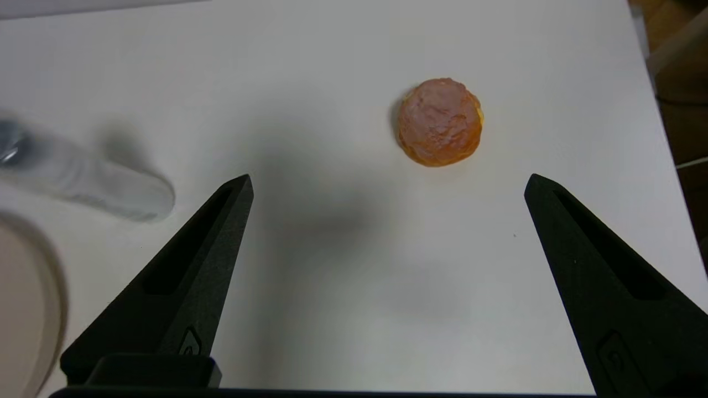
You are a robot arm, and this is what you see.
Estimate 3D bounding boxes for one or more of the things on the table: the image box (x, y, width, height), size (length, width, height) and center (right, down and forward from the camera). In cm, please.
orange brown bread bun: [398, 78, 85, 89]; [6.9, 6.5, 5.9]; [7.3, -6.1, 32.1] cm

